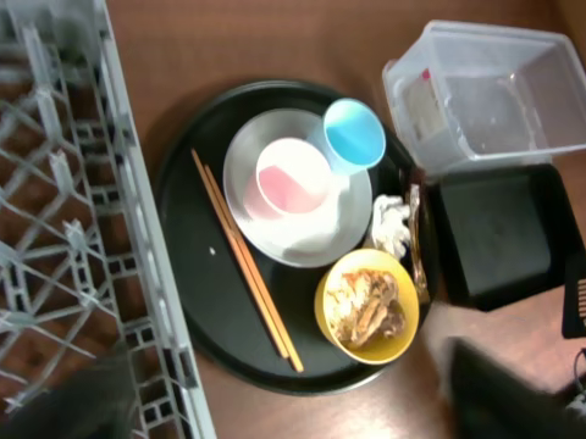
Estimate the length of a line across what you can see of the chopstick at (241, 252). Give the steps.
Physical size ≈ 25.9 cm
Opposite edges: (195, 150), (295, 370)
Size in the image = √((295 − 195)² + (370 − 150)²) = 242 px
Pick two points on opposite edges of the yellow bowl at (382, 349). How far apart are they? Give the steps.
Physical size ≈ 11.7 cm
Opposite edges: (331, 268), (408, 345)
Size in the image = √((408 − 331)² + (345 − 268)²) = 109 px
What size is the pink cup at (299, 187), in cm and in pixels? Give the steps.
Physical size ≈ 7.5 cm
Opposite edges: (255, 169), (325, 198)
Size in the image = √((325 − 255)² + (198 − 169)²) = 76 px
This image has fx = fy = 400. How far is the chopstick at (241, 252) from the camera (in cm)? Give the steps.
Depth = focal length × physical size / size in the image = 400 × 25.9 / 242 = 42.8 cm
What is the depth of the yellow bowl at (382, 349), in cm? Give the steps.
Depth = focal length × physical size / size in the image = 400 × 11.7 / 109 = 42.9 cm
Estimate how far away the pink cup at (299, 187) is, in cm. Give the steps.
Depth = focal length × physical size / size in the image = 400 × 7.5 / 76 = 39.5 cm
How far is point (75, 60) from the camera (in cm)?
39.3
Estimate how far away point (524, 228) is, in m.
0.628
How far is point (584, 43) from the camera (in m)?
0.817
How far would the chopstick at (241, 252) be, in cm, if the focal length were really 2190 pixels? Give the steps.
Depth = focal length × physical size / size in the image = 2190 × 25.9 / 242 = 234.4 cm
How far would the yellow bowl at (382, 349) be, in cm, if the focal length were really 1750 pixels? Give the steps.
Depth = focal length × physical size / size in the image = 1750 × 11.7 / 109 = 187.8 cm
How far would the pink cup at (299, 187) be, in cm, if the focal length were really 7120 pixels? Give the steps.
Depth = focal length × physical size / size in the image = 7120 × 7.5 / 76 = 702.6 cm
